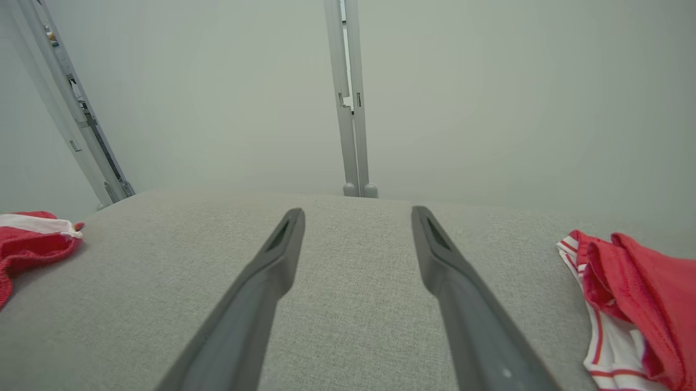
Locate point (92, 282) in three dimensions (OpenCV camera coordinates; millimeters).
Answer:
(-332, 114, 336)

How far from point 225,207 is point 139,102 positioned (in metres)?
0.773

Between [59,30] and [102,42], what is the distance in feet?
0.709

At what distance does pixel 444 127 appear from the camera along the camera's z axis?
2.234ft

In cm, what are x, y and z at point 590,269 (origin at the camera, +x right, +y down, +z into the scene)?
(22.0, 6.8, 23.5)

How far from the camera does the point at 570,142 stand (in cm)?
61.2

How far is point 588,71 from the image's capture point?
0.543 metres

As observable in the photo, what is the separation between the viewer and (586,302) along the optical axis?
9.13 inches

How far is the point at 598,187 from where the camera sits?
636 millimetres

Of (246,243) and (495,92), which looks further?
(495,92)

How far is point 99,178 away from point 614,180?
166.3 cm

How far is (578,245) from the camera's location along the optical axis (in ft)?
0.935

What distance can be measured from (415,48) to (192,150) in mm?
817

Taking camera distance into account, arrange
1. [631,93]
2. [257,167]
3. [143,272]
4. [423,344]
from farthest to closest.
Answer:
[257,167], [631,93], [143,272], [423,344]

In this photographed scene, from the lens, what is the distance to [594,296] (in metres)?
0.224

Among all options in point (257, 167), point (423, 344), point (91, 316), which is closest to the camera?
point (423, 344)

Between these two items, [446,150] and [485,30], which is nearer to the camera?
[485,30]

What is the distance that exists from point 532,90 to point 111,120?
1.397m

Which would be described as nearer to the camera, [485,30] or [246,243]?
[246,243]

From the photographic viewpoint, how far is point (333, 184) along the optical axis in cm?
86.0

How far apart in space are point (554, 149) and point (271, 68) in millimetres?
755

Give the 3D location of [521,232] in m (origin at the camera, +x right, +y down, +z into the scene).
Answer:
(0.227, 0.049, 0.347)

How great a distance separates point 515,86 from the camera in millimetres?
595
